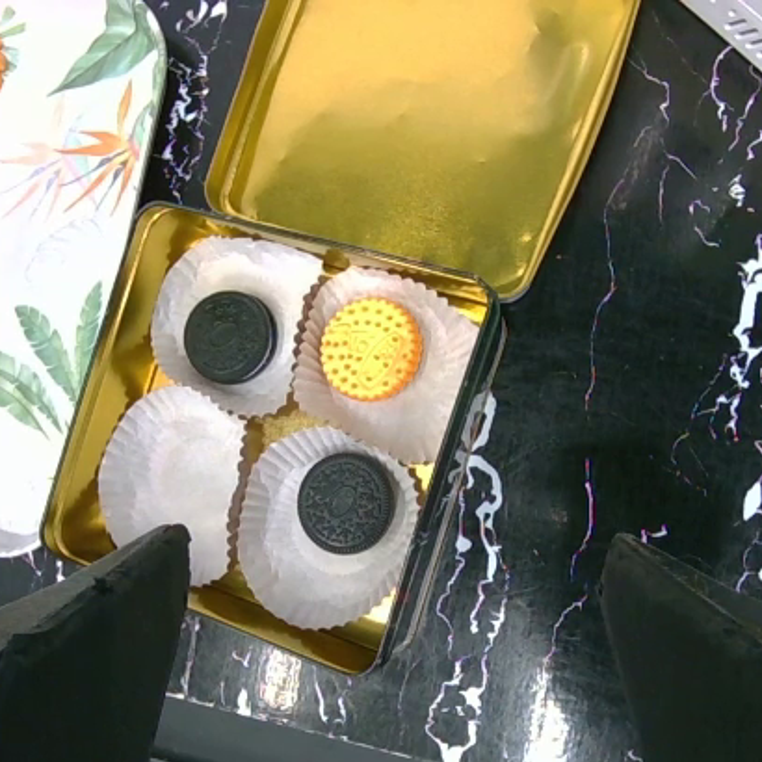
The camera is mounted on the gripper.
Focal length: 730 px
The way the gold tin at (422, 131) must go, vertically in the frame, to land at the black cookie at (348, 493) is down.
In this shot, the vertical image direction of the round orange cookie at (370, 352) with respect to the black cookie at (348, 493) is up.
